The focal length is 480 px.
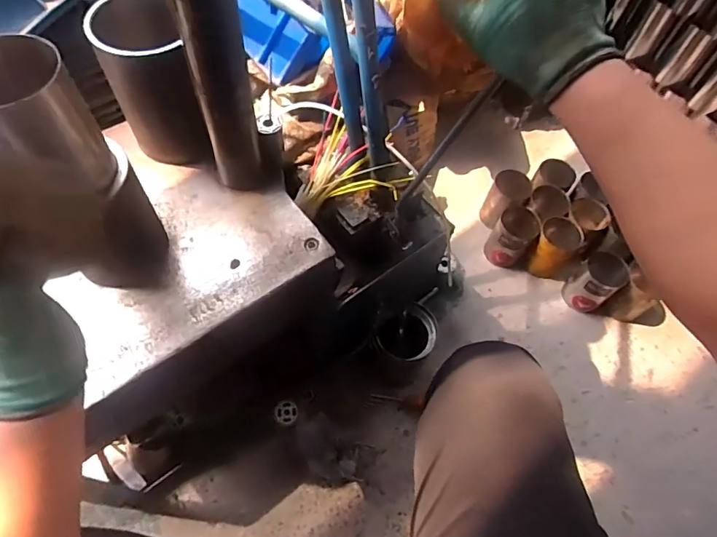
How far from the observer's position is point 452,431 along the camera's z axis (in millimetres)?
513

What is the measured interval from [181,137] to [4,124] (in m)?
0.278

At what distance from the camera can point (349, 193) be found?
2.599 ft

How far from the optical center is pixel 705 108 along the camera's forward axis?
131.2 centimetres

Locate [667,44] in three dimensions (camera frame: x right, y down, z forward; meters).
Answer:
(0.841, -0.611, 1.309)

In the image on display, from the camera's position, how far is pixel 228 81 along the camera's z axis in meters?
0.539

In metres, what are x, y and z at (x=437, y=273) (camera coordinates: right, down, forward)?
(0.177, 0.012, 1.078)

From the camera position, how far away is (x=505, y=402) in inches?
19.30

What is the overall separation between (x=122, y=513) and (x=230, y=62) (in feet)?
2.539

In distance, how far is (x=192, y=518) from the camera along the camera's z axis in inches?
33.82

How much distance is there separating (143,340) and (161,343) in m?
0.022

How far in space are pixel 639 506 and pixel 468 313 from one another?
0.486 m

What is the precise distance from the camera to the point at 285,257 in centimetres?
64.0

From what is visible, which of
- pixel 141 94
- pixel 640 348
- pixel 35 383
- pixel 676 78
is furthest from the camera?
pixel 676 78

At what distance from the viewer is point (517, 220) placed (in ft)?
3.764

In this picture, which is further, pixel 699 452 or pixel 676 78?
pixel 676 78

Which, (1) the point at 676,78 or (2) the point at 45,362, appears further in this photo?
(1) the point at 676,78

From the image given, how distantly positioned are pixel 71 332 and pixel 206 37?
0.322 metres

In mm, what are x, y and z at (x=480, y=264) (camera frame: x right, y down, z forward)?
(301, -10, 1187)

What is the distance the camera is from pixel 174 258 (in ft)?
2.050

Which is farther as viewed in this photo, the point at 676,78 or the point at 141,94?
the point at 676,78

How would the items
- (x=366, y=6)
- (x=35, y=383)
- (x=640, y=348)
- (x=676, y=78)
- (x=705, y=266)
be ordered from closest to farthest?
(x=35, y=383), (x=705, y=266), (x=366, y=6), (x=640, y=348), (x=676, y=78)

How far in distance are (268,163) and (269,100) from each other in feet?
0.763
